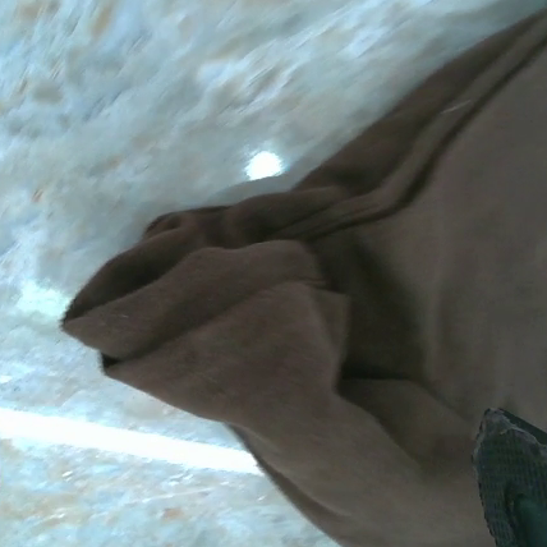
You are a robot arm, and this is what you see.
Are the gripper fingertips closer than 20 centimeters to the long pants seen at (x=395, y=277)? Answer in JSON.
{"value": true}
